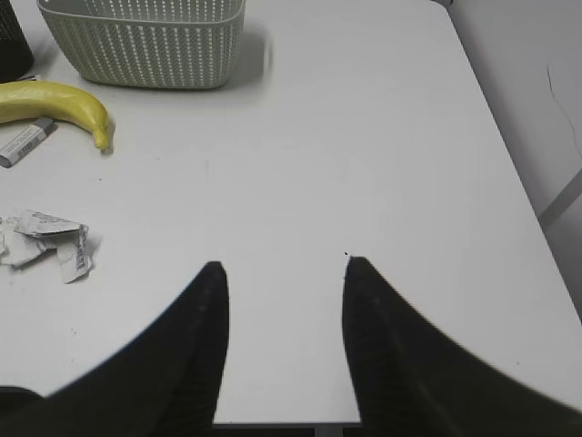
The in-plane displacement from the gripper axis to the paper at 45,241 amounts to 0.20 m to the left and 0.11 m down.
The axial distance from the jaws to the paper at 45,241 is 0.23 m.
